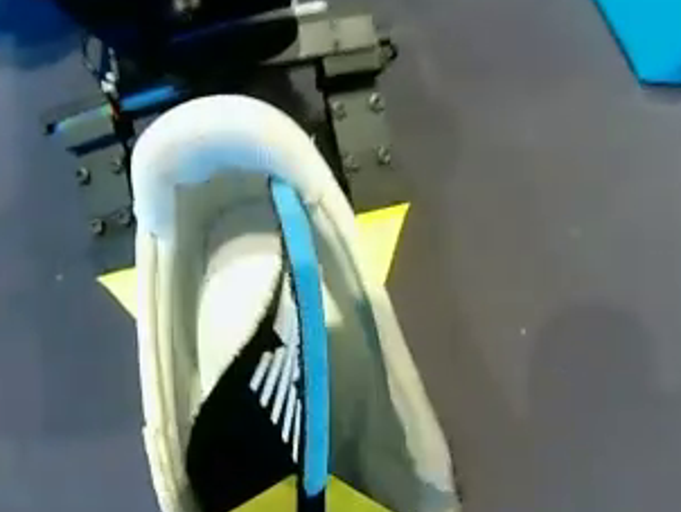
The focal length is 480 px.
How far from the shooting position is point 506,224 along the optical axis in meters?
0.228

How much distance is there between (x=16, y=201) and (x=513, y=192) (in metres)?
0.264

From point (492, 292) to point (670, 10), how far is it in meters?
0.211

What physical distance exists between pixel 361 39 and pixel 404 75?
92 millimetres

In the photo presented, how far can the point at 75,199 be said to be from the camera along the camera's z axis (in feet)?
0.713

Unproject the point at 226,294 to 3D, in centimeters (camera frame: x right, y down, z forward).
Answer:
(-3.3, 1.1, 13.6)

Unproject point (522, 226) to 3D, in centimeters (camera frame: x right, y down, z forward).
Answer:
(9.2, -1.6, 22.8)

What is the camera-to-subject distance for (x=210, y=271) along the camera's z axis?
0.138m

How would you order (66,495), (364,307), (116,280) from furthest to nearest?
1. (66,495)
2. (116,280)
3. (364,307)

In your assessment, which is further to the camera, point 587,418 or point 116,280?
point 587,418

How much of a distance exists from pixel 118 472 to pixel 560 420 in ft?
0.718

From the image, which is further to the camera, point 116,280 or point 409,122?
point 409,122

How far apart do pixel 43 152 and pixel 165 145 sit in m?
0.171

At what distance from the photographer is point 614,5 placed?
0.828 ft

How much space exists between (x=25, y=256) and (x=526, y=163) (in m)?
0.268

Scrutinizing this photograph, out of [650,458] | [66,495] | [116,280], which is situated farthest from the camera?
[650,458]

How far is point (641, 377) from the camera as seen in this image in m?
0.216

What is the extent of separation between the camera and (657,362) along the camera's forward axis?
21.9 centimetres

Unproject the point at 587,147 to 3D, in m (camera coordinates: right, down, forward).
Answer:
(0.141, -0.064, 0.241)

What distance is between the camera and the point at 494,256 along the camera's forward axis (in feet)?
0.735

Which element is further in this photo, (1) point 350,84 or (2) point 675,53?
(2) point 675,53

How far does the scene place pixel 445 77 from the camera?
0.798 ft

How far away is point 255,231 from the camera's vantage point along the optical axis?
139 mm
